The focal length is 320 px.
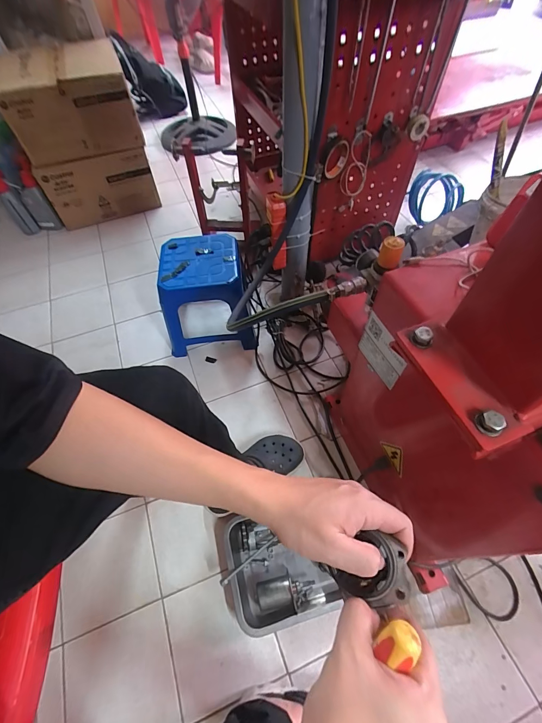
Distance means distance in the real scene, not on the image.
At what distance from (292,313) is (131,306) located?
1.884ft

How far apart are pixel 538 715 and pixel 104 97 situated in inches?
76.20

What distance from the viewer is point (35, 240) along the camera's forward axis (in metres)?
1.453

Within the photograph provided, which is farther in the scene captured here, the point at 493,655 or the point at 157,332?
the point at 157,332

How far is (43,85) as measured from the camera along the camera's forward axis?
108.6 centimetres

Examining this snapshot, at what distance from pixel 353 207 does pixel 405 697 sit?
1084mm

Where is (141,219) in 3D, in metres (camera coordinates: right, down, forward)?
(-0.570, -0.622, 1.419)

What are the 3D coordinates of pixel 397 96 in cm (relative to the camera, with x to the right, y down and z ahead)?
(30.8, -64.7, 78.9)

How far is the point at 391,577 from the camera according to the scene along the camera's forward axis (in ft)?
0.811

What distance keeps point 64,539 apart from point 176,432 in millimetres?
184

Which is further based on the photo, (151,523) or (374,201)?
(374,201)

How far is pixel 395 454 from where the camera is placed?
59.1cm

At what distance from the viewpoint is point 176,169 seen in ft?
5.487

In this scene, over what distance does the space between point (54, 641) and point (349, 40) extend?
53.13 inches

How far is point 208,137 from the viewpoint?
5.850 feet

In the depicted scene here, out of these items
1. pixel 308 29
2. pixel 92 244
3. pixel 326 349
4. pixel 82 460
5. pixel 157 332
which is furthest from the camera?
pixel 92 244

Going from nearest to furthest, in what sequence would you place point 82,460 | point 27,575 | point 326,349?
point 82,460 < point 27,575 < point 326,349

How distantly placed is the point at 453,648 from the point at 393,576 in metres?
0.603

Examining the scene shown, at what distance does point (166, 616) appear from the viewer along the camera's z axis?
0.670 metres

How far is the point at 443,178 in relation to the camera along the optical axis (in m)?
1.246

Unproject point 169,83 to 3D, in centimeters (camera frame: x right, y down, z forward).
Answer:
(-57.4, -157.2, 183.0)

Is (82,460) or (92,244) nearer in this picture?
(82,460)

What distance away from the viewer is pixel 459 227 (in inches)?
30.72
